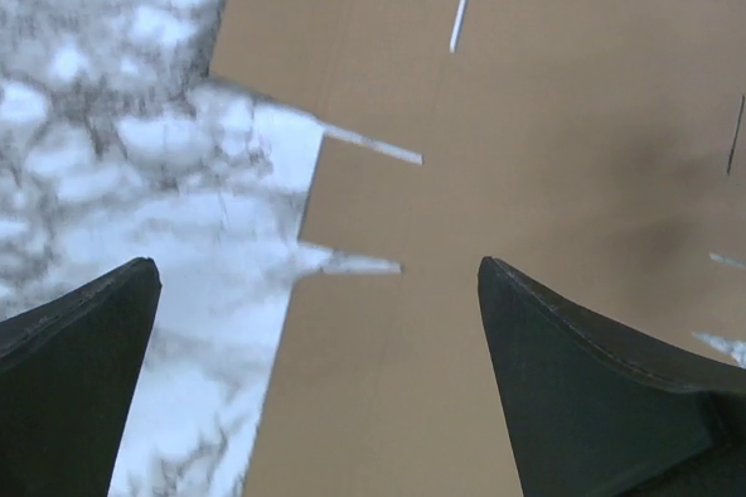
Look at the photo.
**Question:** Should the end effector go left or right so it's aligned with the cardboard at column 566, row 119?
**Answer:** right

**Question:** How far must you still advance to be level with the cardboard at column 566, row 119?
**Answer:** about 16.9 centimeters

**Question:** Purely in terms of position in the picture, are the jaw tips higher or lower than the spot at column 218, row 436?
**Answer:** higher

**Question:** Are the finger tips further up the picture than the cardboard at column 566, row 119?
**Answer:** no

